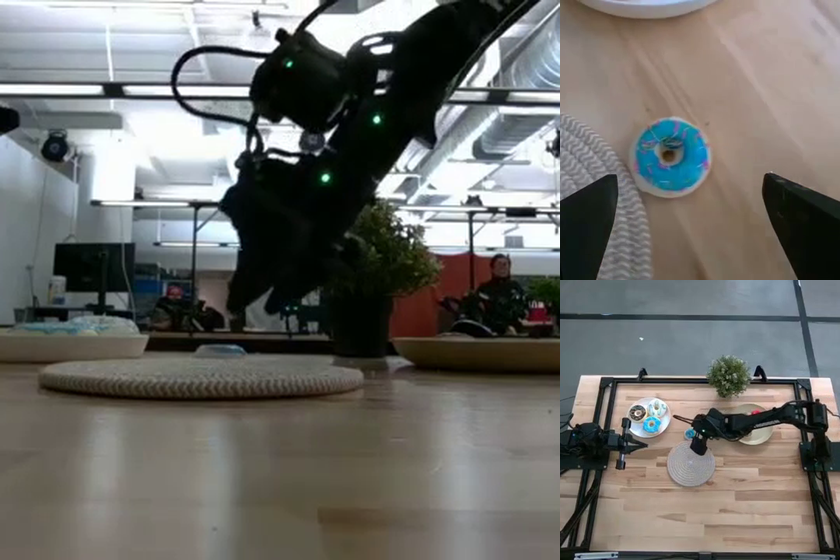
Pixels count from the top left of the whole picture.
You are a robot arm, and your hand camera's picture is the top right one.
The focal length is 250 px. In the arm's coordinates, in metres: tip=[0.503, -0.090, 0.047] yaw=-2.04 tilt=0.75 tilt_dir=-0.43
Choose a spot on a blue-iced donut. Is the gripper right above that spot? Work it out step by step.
Blue-iced donut: at (671, 156)
Going straight down, the gripper lands at: (690, 202)
Error right in the picture ~ -0.011 m
Error up in the picture ~ 0.024 m
Picture right, in the arm's axes = (cos(yaw), sin(yaw)) = (cos(-2.04), sin(-2.04)) = (-0.452, -0.892)
Picture up, in the arm's axes = (-sin(yaw), cos(yaw)) = (0.892, -0.452)
Move = error right * picture right + error up * picture up = -0.011 * (-0.452, -0.892) + 0.024 * (0.892, -0.452) = (0.026, -0.001) m
New position = tip + move = (0.503, -0.090) + (0.026, -0.001) = (0.529, -0.091) m
Distance to move = sqrt(0.026**2 + (-0.001)**2) = 0.026 m
Lined up (within 0.02 m)? 0.026 >= 0.02, so no
